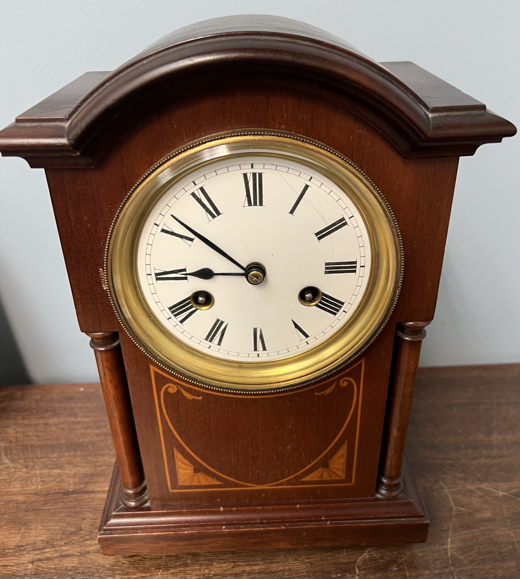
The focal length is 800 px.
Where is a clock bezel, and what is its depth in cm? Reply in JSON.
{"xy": [255, 370], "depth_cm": 46.2}
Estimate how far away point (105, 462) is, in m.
0.573
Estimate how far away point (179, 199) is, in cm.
41.8
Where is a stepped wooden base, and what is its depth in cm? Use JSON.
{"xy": [262, 523], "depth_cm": 50.8}
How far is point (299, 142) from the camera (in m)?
0.405
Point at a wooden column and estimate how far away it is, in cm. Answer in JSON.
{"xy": [400, 405], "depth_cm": 48.5}
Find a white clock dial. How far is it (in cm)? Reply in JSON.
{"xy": [244, 237], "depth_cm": 42.4}
